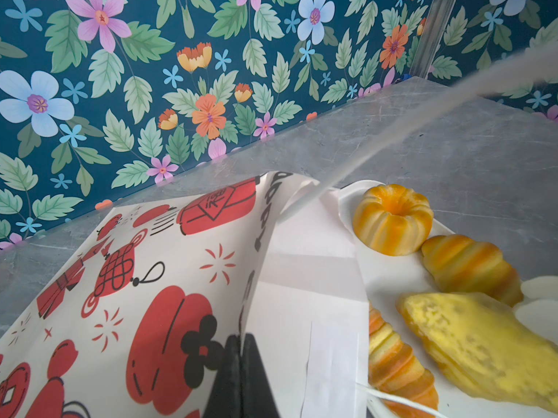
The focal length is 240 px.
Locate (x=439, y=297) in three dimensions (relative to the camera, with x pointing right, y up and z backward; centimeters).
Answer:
(14.2, -7.5, -24.4)

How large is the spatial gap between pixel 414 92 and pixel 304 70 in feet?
0.938

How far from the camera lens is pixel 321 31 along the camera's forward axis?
0.510 metres

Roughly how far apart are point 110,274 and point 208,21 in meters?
0.401

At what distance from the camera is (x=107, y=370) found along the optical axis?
11.4 cm

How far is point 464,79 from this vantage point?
0.678m

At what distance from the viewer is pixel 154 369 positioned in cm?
10.9

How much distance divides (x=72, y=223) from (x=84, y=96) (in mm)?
213

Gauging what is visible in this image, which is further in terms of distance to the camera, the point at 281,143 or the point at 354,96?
the point at 354,96

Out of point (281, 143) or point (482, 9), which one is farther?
point (482, 9)

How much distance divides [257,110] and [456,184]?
37.6 centimetres

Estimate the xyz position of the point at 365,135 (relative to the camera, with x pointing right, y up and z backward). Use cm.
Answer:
(17.0, 14.0, -53.0)

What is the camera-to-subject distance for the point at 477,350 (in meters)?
0.227

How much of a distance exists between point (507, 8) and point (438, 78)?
0.163 m

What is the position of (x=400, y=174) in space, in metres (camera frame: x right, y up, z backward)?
(0.201, 0.055, -0.450)

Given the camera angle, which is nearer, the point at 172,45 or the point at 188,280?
the point at 188,280

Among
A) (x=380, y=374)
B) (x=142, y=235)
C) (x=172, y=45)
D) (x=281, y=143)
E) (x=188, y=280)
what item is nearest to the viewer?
(x=188, y=280)

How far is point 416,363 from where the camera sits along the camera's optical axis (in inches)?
9.40

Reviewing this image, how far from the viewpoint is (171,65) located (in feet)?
1.267

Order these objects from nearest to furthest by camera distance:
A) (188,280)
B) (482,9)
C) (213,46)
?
(188,280)
(213,46)
(482,9)

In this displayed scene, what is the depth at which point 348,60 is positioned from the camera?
590 mm

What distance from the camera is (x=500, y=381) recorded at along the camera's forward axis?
0.221 meters

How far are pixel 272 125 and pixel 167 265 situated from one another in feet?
1.571
